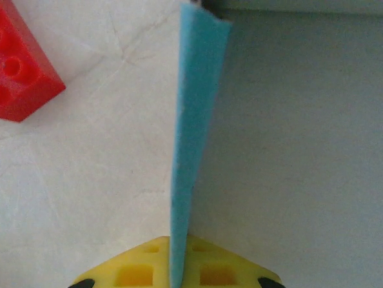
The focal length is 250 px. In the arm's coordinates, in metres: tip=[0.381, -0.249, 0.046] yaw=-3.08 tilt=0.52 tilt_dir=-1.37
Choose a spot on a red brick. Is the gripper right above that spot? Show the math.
Red brick: at (6, 62)
Going straight down, the gripper lands at: (179, 234)
Offset right in the picture ≈ -0.070 m
Offset up in the picture ≈ 0.075 m
Picture right, in the arm's axes = (cos(yaw), sin(yaw)) = (cos(-3.08), sin(-3.08)) = (-0.998, -0.062)
Picture up, in the arm's axes = (-sin(yaw), cos(yaw)) = (0.062, -0.998)
Move = offset right · picture right + offset up · picture up = -0.070 · (-0.998, -0.062) + 0.075 · (0.062, -0.998) = (0.075, -0.071) m
Goal = tip + move = (0.381, -0.249) + (0.075, -0.071) = (0.456, -0.320) m
Length of the move = √(0.075² + (-0.071)²) = 0.103 m
Lined up (within 0.02 m)? 0.103 ≥ 0.02, so no
